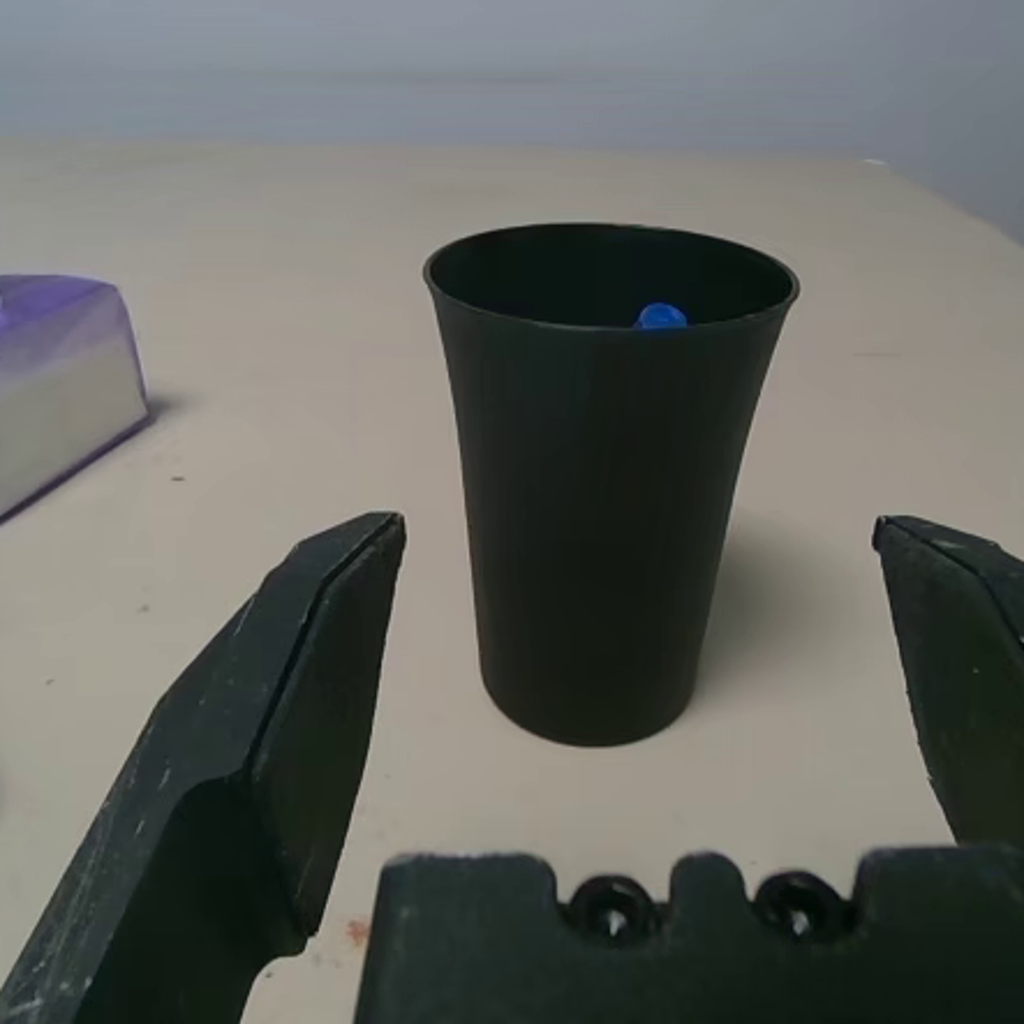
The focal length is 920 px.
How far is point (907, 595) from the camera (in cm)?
11.4
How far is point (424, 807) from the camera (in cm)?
21.3
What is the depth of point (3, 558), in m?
0.299
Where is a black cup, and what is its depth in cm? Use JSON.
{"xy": [604, 470], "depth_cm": 18.8}
